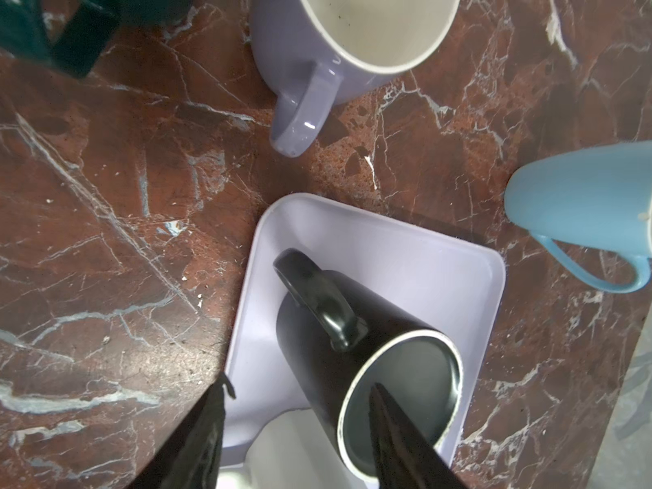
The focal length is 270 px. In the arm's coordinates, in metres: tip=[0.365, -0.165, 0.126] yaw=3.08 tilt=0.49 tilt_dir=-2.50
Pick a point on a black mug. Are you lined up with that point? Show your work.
Black mug: pixel (351, 342)
Spot straight below the gripper: (241, 299)
Gap right in the picture: about 0.036 m
Gap up in the picture: about 0.001 m
Picture right, in the arm's axes = (cos(yaw), sin(yaw)) = (cos(3.08), sin(3.08)) = (-0.998, 0.062)
Picture up, in the arm's axes = (-sin(yaw), cos(yaw)) = (-0.062, -0.998)
Move = gap right * picture right + gap up * picture up = 0.036 * (-0.998, 0.062) + 0.001 * (-0.062, -0.998) = (-0.036, 0.001) m
New position = tip + move = (0.365, -0.165) + (-0.036, 0.001) = (0.329, -0.164) m
Length of the move = sqrt((-0.036)^2 + 0.001^2) = 0.036 m
Lined up (within 0.02 m)? 0.036 >= 0.02, so no
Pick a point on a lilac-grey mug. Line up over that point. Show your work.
Lilac-grey mug: pixel (329, 48)
Spot straight below the gripper: (241, 299)
Gap right in the picture: about 0.025 m
Gap up in the picture: about 0.120 m
Picture right, in the arm's axes = (cos(yaw), sin(yaw)) = (cos(3.08), sin(3.08)) = (-0.998, 0.062)
Picture up, in the arm's axes = (-sin(yaw), cos(yaw)) = (-0.062, -0.998)
Move = gap right * picture right + gap up * picture up = 0.025 * (-0.998, 0.062) + 0.120 * (-0.062, -0.998) = (-0.032, -0.118) m
New position = tip + move = (0.365, -0.165) + (-0.032, -0.118) = (0.333, -0.283) m
Length of the move = sqrt((-0.032)^2 + (-0.118)^2) = 0.122 m
Lined up before moving (within 0.02 m)? 0.122 >= 0.02, so no
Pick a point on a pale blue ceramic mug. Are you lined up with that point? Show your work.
Pale blue ceramic mug: pixel (606, 197)
Spot straight below the gripper: (241, 299)
Gap right in the picture: about 0.262 m
Gap up in the picture: about 0.062 m
Picture right, in the arm's axes = (cos(yaw), sin(yaw)) = (cos(3.08), sin(3.08)) = (-0.998, 0.062)
Picture up, in the arm's axes = (-sin(yaw), cos(yaw)) = (-0.062, -0.998)
Move = gap right * picture right + gap up * picture up = 0.262 * (-0.998, 0.062) + 0.062 * (-0.062, -0.998) = (-0.265, -0.046) m
New position = tip + move = (0.365, -0.165) + (-0.265, -0.046) = (0.100, -0.211) m
Length of the move = sqrt((-0.265)^2 + (-0.046)^2) = 0.269 m
Lined up (within 0.02 m)? 0.269 >= 0.02, so no
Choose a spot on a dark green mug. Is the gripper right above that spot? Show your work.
Dark green mug: pixel (11, 21)
Spot straight below the gripper: (241, 299)
Gap right in the picture: about -0.071 m
Gap up in the picture: about 0.108 m
Picture right, in the arm's axes = (cos(yaw), sin(yaw)) = (cos(3.08), sin(3.08)) = (-0.998, 0.062)
Picture up, in the arm's axes = (-sin(yaw), cos(yaw)) = (-0.062, -0.998)
Move = gap right * picture right + gap up * picture up = -0.071 * (-0.998, 0.062) + 0.108 * (-0.062, -0.998) = (0.064, -0.112) m
New position = tip + move = (0.365, -0.165) + (0.064, -0.112) = (0.429, -0.277) m
Length of the move = sqrt(0.064^2 + (-0.112)^2) = 0.129 m
Lined up (within 0.02 m)? 0.129 >= 0.02, so no
